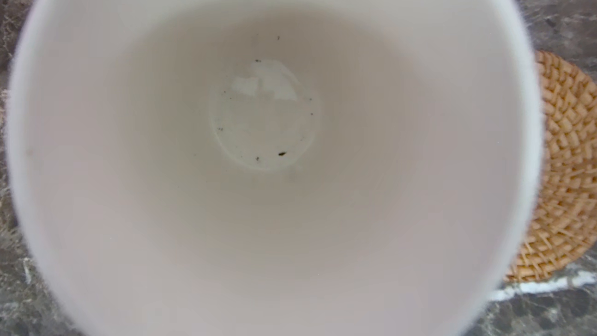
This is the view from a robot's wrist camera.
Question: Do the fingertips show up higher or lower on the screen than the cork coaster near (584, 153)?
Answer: In the photo, the fingertips appear lower than the cork coaster near (584, 153).

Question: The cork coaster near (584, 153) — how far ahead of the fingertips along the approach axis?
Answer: 2.6in in the pointing direction.

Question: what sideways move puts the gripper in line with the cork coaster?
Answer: Best guess: 6.4in right.

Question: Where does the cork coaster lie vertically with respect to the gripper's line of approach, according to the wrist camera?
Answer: The cork coaster is 0.3in up.

